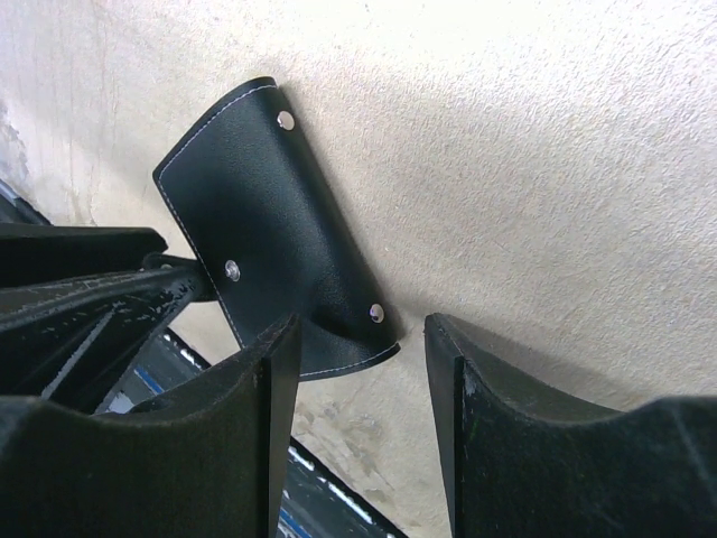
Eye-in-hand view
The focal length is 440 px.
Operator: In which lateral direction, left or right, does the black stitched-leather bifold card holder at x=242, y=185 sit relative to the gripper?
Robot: Should be left.
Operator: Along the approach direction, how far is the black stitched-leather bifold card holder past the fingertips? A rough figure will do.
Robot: 42 mm.
